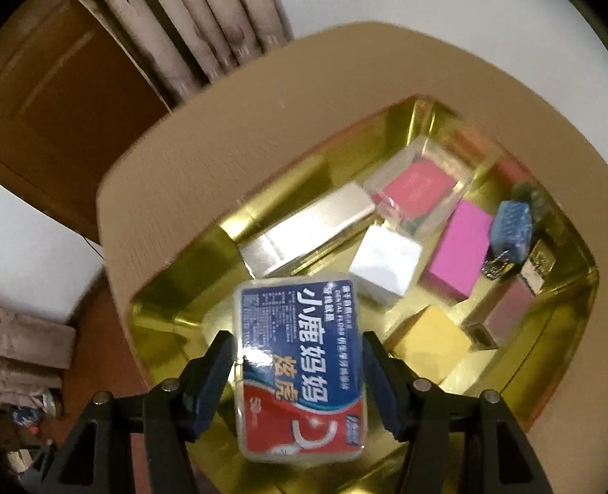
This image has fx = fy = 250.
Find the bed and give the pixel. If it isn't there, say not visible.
not visible
What's the distance from my viewpoint to the spot at 460,99? Roughly is fine.
23 cm
Is the spot at 246,208 further back in the scene than the spot at 87,210? Write 1 for yes and 0 for no.
0
Locate the yellow block with one point. If it isn't there, say not visible.
430,341
